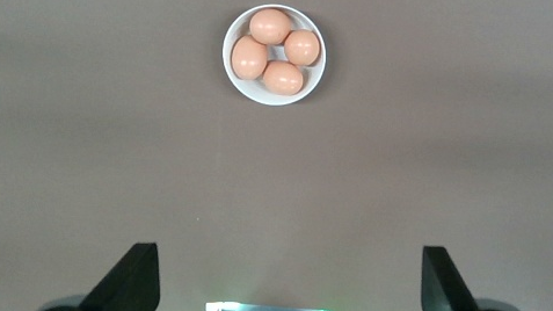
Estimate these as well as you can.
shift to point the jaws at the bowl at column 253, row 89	2.8 inches left, then 0.7 inches up
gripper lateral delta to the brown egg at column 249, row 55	2.8 inches left
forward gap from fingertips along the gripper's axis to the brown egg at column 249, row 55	14.5 inches
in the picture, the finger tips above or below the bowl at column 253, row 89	below
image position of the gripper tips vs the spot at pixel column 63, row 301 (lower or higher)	higher
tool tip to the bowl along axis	15.1 inches
